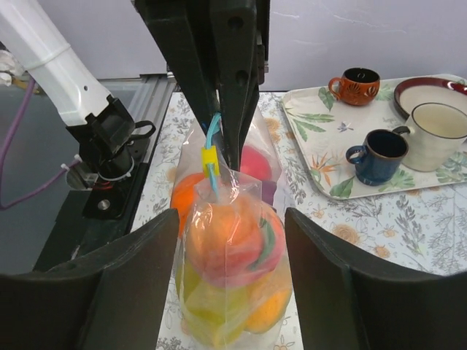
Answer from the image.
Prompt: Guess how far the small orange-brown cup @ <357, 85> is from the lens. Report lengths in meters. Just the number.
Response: 0.578

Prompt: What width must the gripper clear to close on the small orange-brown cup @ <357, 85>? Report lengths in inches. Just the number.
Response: 3.9

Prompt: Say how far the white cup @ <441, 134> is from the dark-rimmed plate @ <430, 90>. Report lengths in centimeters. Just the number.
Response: 23.4

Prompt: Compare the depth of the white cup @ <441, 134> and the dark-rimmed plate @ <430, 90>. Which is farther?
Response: dark-rimmed plate

